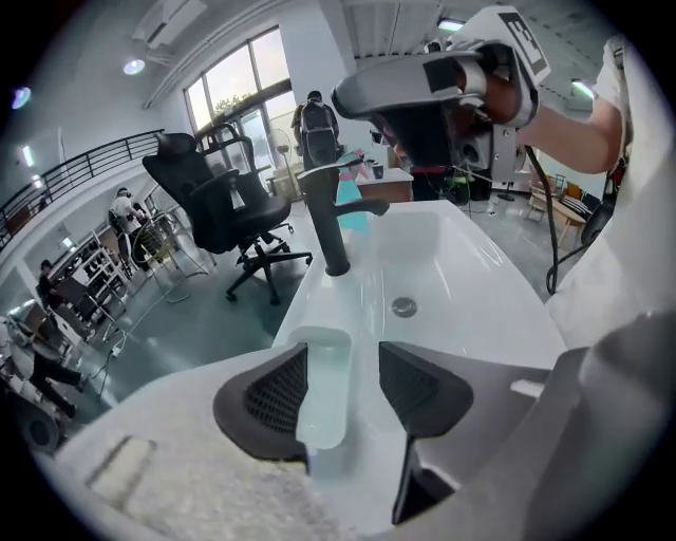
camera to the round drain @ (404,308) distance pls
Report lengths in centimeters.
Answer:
35.3
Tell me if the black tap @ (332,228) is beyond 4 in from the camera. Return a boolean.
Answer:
True
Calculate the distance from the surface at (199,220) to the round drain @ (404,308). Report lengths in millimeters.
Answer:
960
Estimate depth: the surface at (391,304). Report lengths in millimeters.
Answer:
368
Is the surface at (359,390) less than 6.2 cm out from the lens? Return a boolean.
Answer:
False
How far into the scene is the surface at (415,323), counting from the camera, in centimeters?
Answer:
31.7
